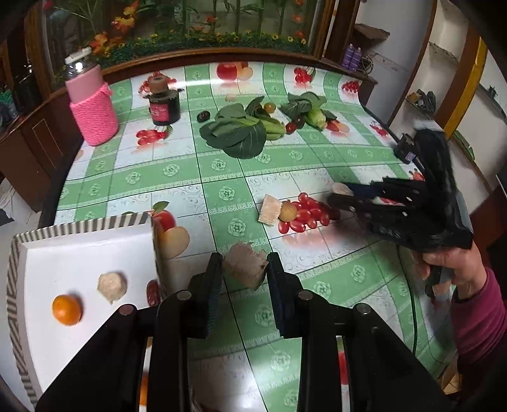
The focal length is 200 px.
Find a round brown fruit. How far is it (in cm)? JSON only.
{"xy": [289, 210], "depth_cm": 21.5}
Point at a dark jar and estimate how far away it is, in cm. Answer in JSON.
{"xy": [164, 99], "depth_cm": 27.9}
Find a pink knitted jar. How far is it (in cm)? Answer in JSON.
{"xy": [94, 113], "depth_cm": 22.7}
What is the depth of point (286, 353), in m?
0.146
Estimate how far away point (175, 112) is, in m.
0.311
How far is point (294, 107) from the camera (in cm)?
35.0
